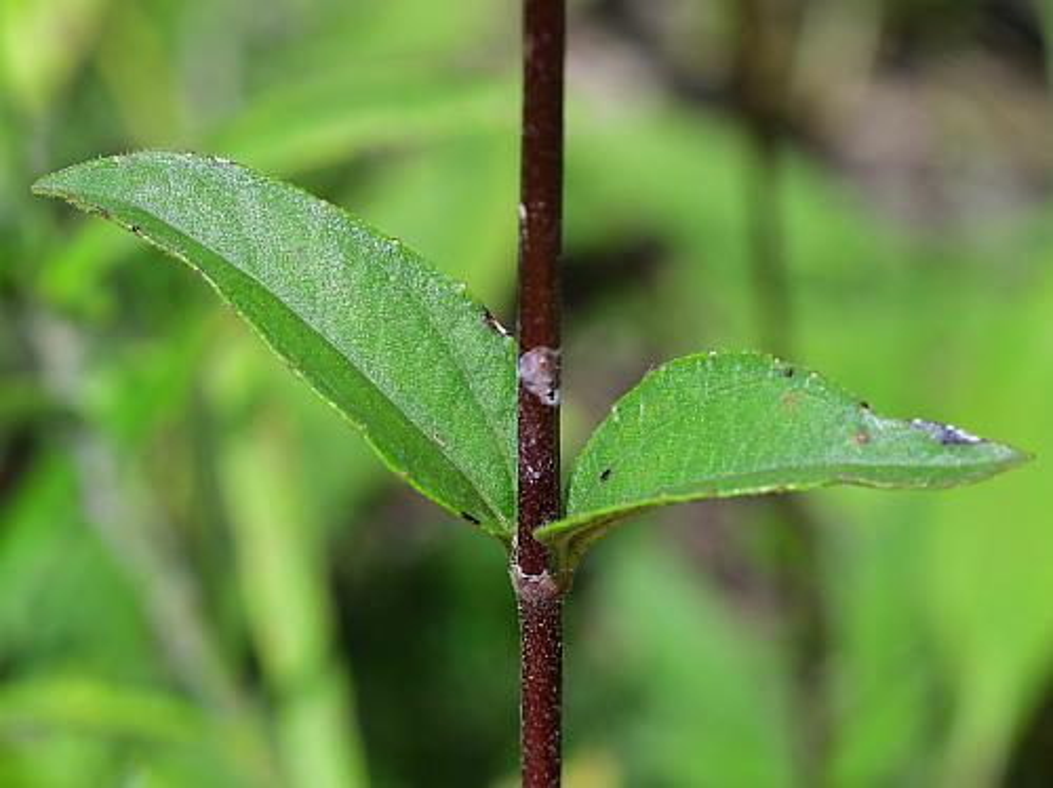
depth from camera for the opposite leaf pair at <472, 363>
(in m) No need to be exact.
The opposite leaf pair at <472, 363> sits about 0.20 meters away.
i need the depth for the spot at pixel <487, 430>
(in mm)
Close to 205 millimeters.
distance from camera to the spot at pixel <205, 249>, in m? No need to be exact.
Somewhere near 0.20 meters.
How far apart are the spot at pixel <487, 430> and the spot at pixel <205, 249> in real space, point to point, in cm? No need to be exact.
Straight line: 3 centimeters.
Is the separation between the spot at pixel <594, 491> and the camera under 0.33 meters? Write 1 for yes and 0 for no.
1
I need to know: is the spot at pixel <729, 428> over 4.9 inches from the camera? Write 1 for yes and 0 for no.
1
